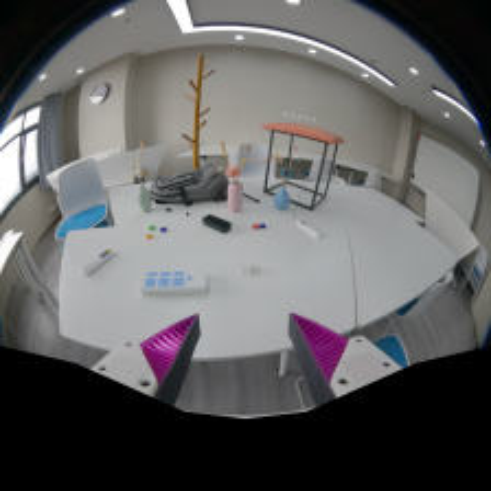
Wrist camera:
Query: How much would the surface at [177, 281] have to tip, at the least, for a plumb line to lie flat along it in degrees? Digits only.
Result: 89
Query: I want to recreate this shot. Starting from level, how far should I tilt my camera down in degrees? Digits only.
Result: 37
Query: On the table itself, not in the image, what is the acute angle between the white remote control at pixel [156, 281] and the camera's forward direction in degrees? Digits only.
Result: 80
